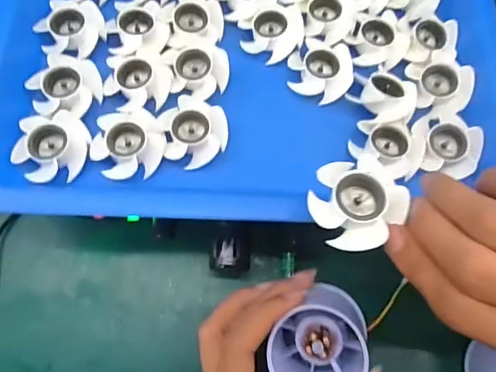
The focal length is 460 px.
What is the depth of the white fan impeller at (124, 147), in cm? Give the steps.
Endpoints: (90, 144), (166, 144)
Real size: about 4.7 cm
Size in the image = 166 - 90 = 76 px
Distance from the camera = focal length * real size / size in the image = 460 * 4.7 / 76 = 28.4 cm
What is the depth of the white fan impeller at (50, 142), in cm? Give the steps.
Endpoints: (11, 152), (88, 152)
Real size: about 4.7 cm
Size in the image = 88 - 11 = 77 px
Distance from the camera = focal length * real size / size in the image = 460 * 4.7 / 77 = 28.1 cm
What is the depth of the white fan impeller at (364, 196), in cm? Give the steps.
Endpoints: (306, 200), (410, 200)
Real size: about 4.9 cm
Size in the image = 410 - 306 = 104 px
Distance from the camera = focal length * real size / size in the image = 460 * 4.9 / 104 = 21.7 cm
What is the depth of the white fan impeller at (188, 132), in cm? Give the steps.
Endpoints: (191, 96), (191, 170)
Real size: about 4.7 cm
Size in the image = 170 - 96 = 74 px
Distance from the camera = focal length * real size / size in the image = 460 * 4.7 / 74 = 29.2 cm
